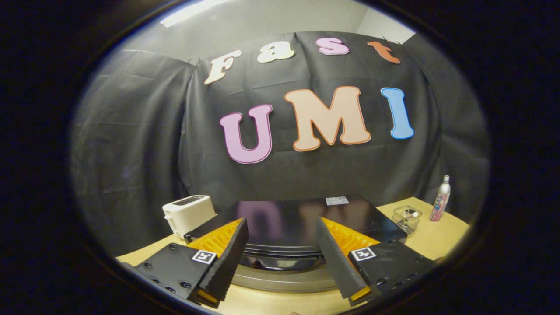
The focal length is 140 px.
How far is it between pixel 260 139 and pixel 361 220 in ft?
1.86

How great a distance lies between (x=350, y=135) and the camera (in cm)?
55.5

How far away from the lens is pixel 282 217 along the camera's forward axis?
9.79 inches

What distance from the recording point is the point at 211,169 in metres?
0.74

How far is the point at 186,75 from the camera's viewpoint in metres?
0.71

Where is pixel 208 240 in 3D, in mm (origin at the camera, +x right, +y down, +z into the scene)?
(-62, 73, 90)

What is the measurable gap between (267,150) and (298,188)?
9.50 inches

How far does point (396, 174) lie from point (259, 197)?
68.7 centimetres

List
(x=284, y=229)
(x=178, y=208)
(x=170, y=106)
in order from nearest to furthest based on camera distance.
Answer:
(x=284, y=229), (x=178, y=208), (x=170, y=106)

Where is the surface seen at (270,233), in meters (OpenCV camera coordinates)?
(-0.020, 0.123, 0.195)

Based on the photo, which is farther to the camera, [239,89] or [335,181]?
[239,89]

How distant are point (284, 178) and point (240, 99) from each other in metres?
0.52

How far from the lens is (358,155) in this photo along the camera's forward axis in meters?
0.56

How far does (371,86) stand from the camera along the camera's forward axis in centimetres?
50.5

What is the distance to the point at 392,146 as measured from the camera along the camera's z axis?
1.693ft

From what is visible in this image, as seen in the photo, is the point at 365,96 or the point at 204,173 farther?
the point at 204,173

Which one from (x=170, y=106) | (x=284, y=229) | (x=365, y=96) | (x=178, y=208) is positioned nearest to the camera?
(x=284, y=229)

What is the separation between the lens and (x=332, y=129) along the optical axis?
567 mm

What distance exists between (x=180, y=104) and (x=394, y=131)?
4.202 feet

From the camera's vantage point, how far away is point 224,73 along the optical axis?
27.22 inches

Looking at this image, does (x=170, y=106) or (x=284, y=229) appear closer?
(x=284, y=229)

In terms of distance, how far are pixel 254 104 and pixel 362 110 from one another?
511 mm

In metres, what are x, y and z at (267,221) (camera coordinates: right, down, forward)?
(-0.028, 0.120, 0.236)
